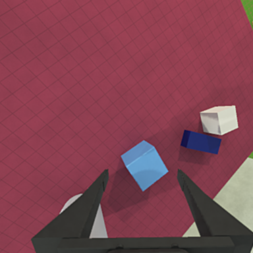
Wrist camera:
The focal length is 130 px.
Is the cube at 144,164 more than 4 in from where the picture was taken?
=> Yes
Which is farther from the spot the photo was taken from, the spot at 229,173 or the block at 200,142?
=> The spot at 229,173
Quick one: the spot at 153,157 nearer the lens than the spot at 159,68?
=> Yes
